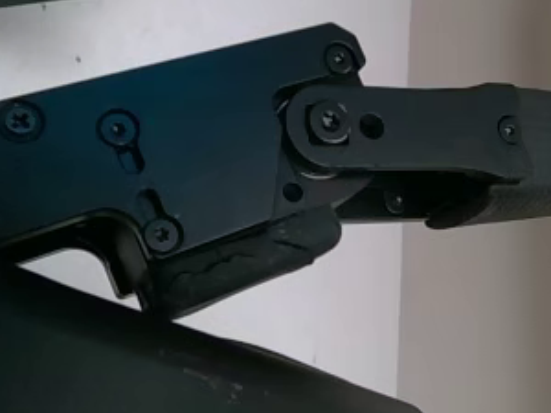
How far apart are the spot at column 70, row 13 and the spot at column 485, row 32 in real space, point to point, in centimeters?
approx 56.1 centimeters

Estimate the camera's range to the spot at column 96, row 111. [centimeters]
Maybe 7.7 centimeters.

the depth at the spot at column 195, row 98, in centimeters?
The depth is 8.1 centimeters.

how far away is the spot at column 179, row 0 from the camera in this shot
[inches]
Roughly 16.0 inches.

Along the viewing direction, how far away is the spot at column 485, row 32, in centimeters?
Approximately 77.5 centimeters.

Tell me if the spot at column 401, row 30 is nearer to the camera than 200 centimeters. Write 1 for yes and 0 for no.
1

